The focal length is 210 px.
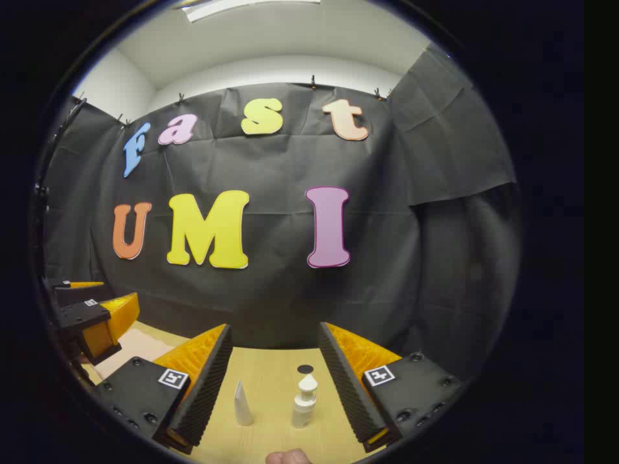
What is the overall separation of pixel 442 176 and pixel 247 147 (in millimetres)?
855

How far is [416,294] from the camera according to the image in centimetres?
89.0

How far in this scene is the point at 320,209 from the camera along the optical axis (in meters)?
0.808

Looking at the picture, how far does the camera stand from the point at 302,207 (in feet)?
2.651

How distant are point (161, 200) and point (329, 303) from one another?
0.916m

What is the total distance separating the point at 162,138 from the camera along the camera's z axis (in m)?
0.826

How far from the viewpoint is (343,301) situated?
80.8cm

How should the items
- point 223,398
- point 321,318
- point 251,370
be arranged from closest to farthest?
1. point 223,398
2. point 251,370
3. point 321,318

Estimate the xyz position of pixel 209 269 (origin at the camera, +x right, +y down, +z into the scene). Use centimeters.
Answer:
(-39.7, 16.6, 76.5)

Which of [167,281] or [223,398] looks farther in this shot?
[167,281]

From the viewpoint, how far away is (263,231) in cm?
79.0

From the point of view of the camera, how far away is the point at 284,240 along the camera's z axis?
2.580ft

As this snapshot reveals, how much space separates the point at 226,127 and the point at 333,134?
49.0 centimetres

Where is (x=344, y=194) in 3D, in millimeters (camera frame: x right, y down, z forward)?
(143, -171, 825)

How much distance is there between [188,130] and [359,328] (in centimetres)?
134.2

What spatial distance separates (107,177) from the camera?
0.809 m

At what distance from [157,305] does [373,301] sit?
0.979m

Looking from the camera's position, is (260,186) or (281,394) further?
(260,186)

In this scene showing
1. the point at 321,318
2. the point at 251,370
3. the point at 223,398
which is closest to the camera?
the point at 223,398

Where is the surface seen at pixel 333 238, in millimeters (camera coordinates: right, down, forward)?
(93, 24, 805)

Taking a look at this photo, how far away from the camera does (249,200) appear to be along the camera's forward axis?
801mm

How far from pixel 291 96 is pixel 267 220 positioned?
2.436 ft

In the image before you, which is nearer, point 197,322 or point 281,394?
point 281,394
